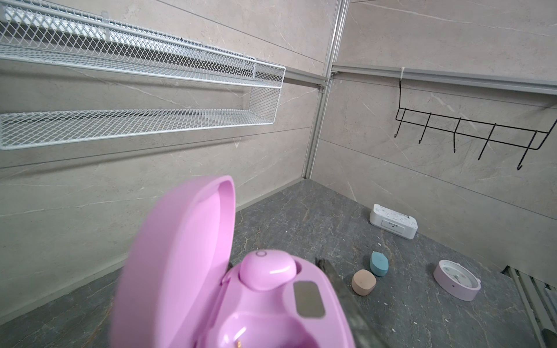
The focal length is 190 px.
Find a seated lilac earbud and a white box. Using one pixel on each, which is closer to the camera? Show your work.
Seated lilac earbud: at (260, 279), depth ≈ 6.6 cm
White box: at (389, 220), depth ≈ 65.6 cm
Compare the depths: 6.6 < 65.6
Closer to the camera: seated lilac earbud
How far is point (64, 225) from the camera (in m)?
0.340
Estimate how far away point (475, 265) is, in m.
0.580
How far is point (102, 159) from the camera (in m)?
0.353
